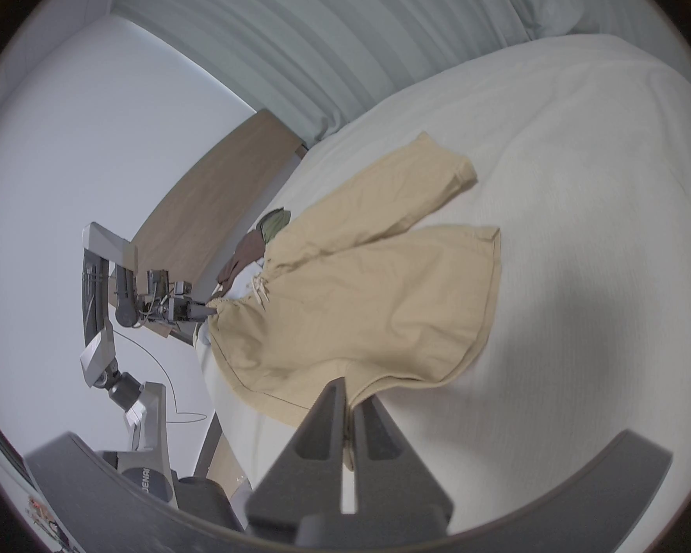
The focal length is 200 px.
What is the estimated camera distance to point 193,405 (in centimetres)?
82.9

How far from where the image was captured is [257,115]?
108.4cm

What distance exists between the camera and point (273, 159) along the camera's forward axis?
1.169 metres

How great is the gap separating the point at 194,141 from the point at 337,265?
53.60 inches

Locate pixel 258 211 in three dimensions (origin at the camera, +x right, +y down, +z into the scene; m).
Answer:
(-0.520, -0.386, 1.119)

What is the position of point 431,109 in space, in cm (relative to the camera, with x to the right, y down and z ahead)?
(22.5, -43.7, 41.0)

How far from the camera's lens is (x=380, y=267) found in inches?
8.26

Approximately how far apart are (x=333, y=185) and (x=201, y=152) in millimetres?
1060

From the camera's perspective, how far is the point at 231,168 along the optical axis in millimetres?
1008

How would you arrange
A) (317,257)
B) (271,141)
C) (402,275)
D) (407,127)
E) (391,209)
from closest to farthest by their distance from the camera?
(402,275), (391,209), (317,257), (407,127), (271,141)

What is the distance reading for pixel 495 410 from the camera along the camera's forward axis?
0.313ft

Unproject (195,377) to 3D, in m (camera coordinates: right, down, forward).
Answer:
(-0.797, 0.534, 0.857)

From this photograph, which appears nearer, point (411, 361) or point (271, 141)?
point (411, 361)

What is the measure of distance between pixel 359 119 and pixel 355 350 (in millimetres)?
1197

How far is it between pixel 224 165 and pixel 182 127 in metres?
0.409

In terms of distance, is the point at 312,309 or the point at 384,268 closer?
the point at 384,268

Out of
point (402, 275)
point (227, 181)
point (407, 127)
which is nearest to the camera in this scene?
point (402, 275)

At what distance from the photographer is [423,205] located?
0.712ft

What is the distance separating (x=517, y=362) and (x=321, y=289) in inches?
8.83

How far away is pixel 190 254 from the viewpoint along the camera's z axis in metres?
0.863

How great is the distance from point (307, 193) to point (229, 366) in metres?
0.575

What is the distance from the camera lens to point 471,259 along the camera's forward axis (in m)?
0.144
